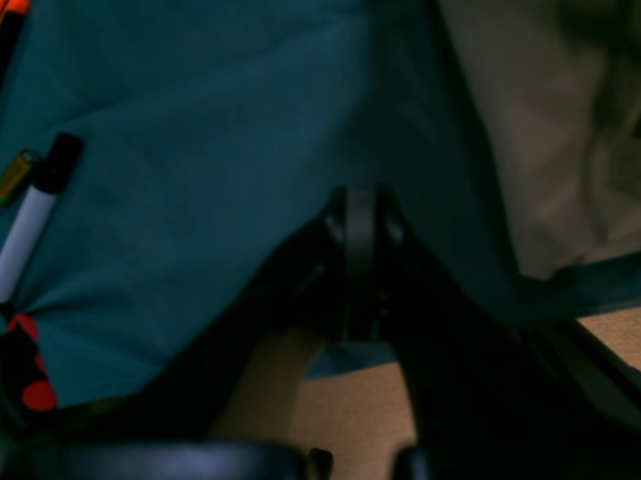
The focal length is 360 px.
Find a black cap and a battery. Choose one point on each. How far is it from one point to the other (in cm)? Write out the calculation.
Black cap: pixel (55, 171), depth ≈ 23.8 cm
Battery: pixel (17, 175), depth ≈ 24.6 cm
Gap across the image ≈ 3.5 cm
Depth gap = 24.6 - 23.8 = 0.8 cm
Straight-line distance = sqrt(gap across the image^2 + depth gap^2) = sqrt(3.5^2 + 0.8^2) = 3.6 cm
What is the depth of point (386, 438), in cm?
101.5
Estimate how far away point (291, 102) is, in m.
0.193
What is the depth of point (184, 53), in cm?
21.1
